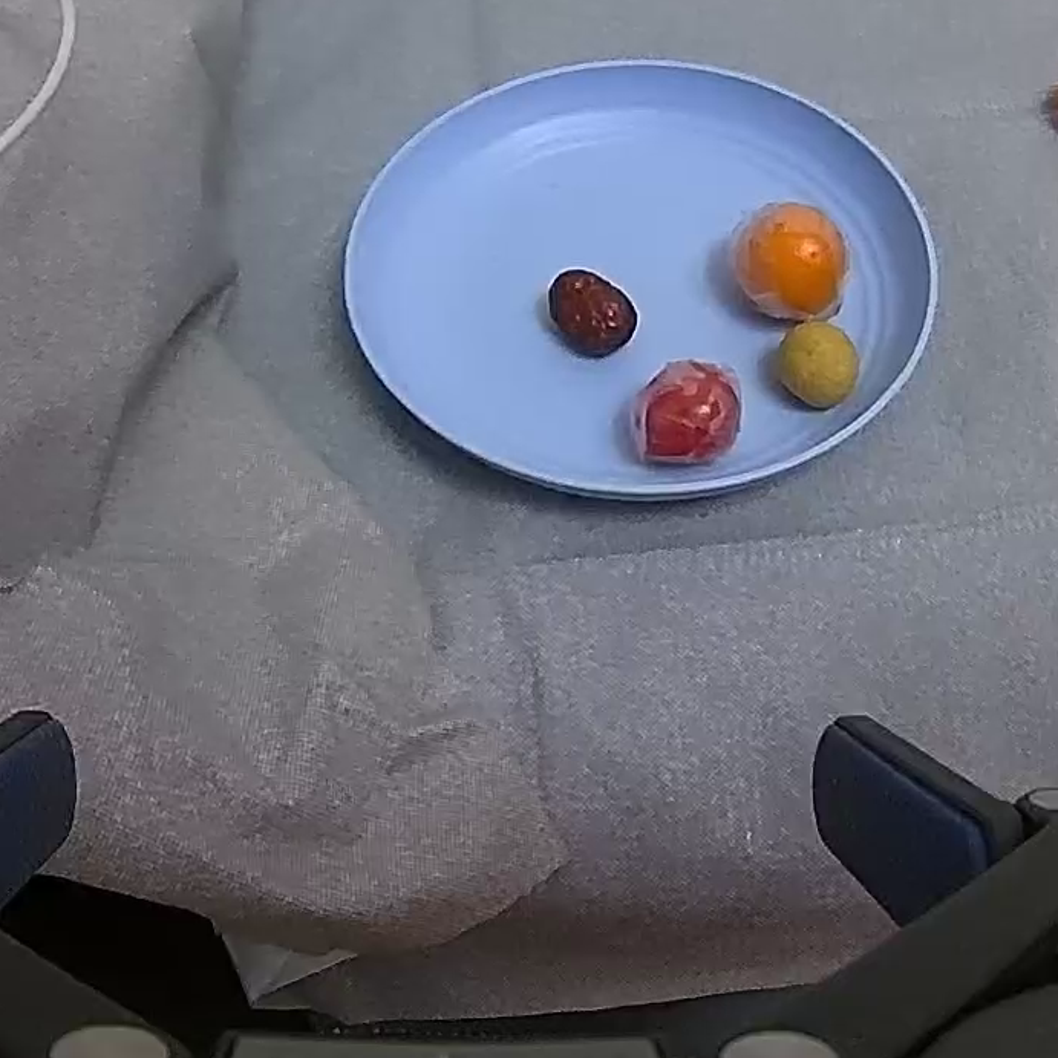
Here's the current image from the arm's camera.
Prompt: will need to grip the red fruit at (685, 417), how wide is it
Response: about 1.3 inches

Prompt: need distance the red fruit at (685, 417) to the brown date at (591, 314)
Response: about 2.1 inches

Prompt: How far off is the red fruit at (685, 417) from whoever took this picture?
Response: about 12.7 inches

